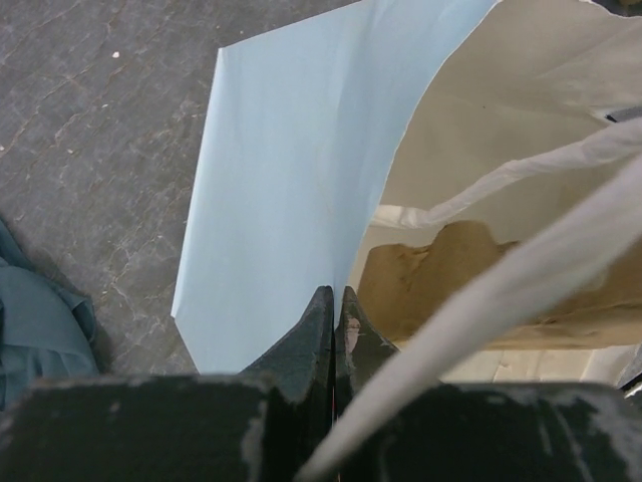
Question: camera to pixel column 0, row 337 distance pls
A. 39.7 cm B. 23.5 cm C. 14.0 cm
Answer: A

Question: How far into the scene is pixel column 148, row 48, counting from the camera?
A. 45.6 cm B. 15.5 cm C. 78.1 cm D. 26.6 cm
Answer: A

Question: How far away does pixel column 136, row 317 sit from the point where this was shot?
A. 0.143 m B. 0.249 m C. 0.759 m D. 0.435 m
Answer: D

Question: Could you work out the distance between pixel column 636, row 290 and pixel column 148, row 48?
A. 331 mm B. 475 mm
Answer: B

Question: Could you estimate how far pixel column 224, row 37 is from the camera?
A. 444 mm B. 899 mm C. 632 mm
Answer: A

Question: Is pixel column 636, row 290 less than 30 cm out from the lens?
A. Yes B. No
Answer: A

